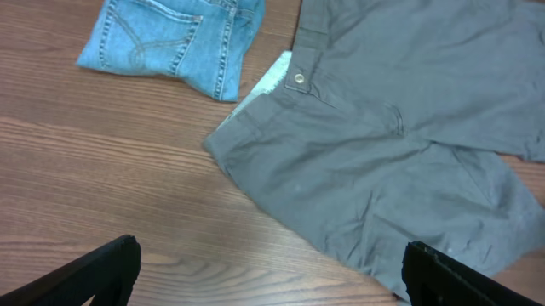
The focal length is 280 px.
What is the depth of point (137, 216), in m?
0.411
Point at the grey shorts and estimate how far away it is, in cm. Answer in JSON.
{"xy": [356, 151], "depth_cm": 45.1}
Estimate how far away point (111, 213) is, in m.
0.409
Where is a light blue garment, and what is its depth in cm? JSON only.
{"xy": [182, 39], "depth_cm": 39.3}
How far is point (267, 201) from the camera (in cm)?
43.0
